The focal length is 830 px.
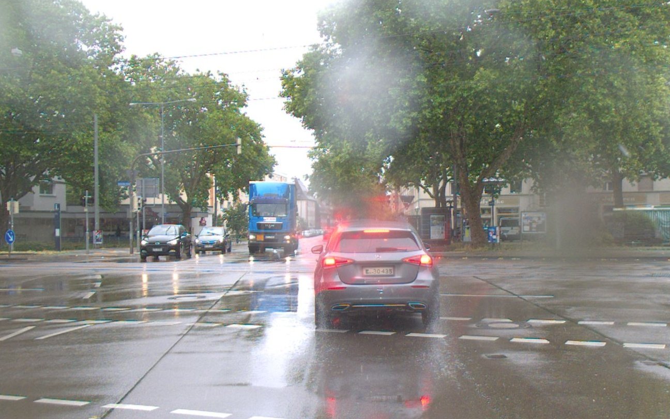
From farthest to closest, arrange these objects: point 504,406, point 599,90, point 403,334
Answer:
point 599,90 > point 403,334 > point 504,406

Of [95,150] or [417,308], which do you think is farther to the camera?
[95,150]

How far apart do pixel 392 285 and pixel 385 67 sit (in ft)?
106

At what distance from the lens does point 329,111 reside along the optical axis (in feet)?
166

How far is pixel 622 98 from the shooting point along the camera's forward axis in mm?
40622

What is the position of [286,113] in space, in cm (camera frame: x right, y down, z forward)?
(-271, -516, 4741)

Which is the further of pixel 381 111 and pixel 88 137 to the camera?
pixel 88 137

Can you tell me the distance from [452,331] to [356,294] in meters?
1.34

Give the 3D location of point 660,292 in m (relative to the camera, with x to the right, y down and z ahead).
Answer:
(6.15, 1.49, 15.58)

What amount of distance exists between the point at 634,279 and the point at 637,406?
1286cm

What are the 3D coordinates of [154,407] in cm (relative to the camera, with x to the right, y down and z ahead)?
(-149, 156, 691)

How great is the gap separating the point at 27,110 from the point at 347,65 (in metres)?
26.5

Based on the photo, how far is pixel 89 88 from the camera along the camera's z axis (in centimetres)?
6027

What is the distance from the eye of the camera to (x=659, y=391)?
7.25 meters

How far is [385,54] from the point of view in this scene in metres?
43.2

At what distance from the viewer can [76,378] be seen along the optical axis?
27.9 feet

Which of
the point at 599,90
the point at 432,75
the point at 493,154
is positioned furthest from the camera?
the point at 493,154

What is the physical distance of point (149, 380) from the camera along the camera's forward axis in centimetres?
804

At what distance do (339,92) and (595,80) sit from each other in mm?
14254

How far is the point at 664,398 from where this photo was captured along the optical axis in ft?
22.9

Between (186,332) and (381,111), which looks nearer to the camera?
(186,332)

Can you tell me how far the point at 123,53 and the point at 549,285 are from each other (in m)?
57.7

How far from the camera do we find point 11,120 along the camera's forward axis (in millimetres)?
61037
